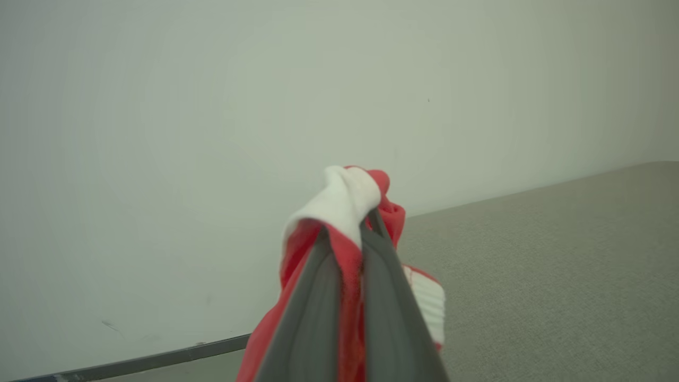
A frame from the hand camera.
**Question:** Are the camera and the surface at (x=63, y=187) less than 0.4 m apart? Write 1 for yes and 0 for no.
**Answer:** 0

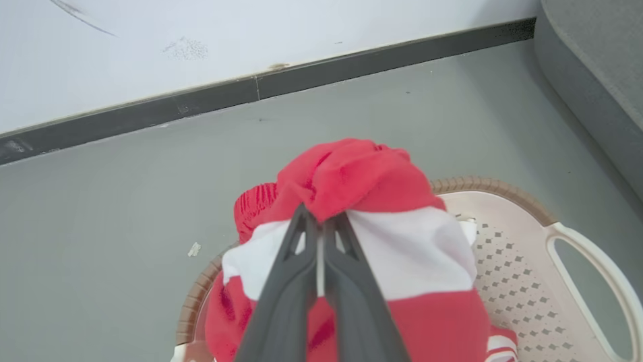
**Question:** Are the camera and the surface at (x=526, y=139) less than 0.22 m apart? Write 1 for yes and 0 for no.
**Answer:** 0

